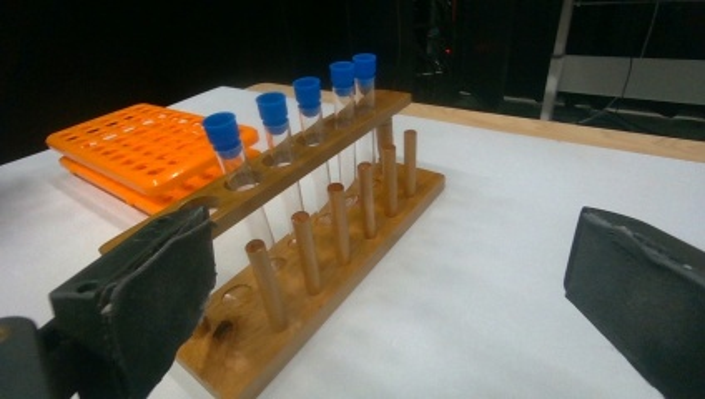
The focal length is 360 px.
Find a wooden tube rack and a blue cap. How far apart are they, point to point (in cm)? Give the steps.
Wooden tube rack: pixel (238, 349), depth ≈ 19.5 cm
Blue cap: pixel (218, 123), depth ≈ 17.4 cm
Gap in the image plane ≈ 11.8 cm
Depth gap = 19.5 − 17.4 = 2.1 cm
Straight-line distance = √(gap in the image plane² + depth gap²) = √(11.8² + 2.1²) = 12.0 cm
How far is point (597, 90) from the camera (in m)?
1.455
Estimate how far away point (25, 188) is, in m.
0.418
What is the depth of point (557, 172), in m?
0.333
